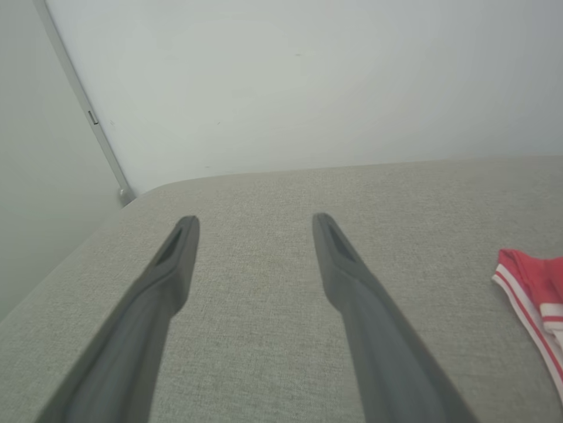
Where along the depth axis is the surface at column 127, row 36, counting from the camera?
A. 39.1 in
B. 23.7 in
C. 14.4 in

B

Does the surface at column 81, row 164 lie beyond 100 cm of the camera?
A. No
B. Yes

A

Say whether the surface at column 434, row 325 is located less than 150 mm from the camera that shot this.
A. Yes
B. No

B

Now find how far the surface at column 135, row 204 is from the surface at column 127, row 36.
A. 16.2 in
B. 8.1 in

A

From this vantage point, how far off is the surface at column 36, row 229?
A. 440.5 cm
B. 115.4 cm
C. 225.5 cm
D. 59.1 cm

D

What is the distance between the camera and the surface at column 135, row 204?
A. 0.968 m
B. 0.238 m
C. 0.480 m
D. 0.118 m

C

